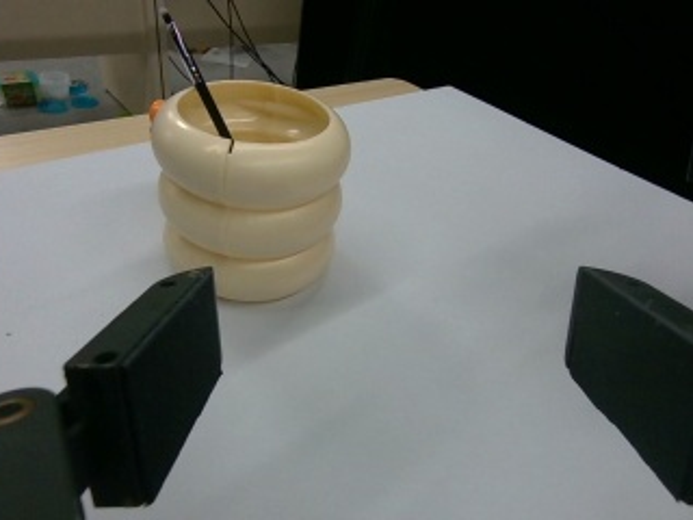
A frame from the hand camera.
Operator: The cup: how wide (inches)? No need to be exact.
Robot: 4 inches
